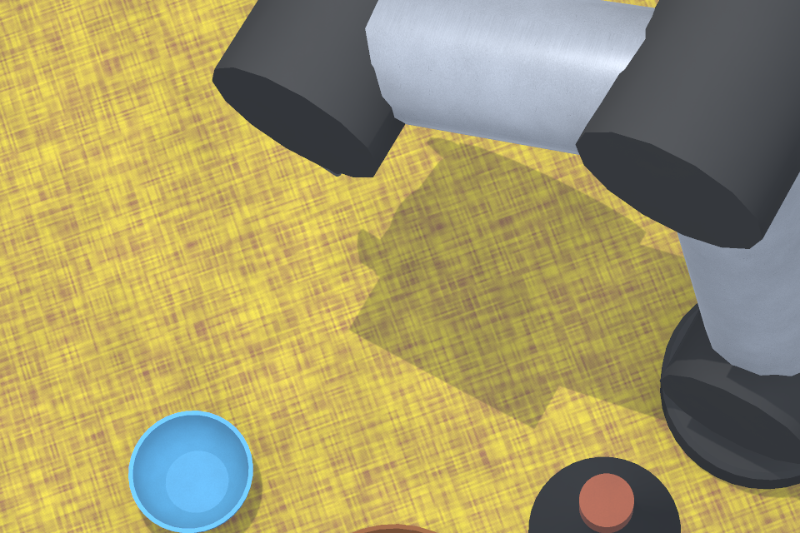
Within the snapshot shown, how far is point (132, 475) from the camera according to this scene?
1626 mm

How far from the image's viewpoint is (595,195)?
5.589 feet

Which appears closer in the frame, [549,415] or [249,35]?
[249,35]

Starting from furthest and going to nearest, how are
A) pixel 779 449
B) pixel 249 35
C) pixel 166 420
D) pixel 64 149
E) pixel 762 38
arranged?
pixel 64 149
pixel 166 420
pixel 779 449
pixel 249 35
pixel 762 38

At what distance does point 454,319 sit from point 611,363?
0.113 meters

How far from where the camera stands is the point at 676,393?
154.6 cm

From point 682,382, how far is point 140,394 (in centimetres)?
39.4

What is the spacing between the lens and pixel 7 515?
165.8 centimetres

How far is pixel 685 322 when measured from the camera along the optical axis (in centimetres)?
163.3

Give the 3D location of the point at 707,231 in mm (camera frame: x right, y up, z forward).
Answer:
(159, 18, 1243)

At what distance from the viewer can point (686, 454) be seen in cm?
163.6

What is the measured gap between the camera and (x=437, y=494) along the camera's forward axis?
1.643 m

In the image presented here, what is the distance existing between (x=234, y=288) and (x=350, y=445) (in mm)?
142

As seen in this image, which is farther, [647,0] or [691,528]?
[647,0]

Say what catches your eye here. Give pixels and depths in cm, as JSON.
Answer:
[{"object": "bowl", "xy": [191, 471], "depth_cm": 165.5}]

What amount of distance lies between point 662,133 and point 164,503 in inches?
23.46

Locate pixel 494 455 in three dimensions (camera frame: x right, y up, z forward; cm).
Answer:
(6.5, -13.0, 164.8)

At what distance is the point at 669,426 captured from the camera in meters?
1.638
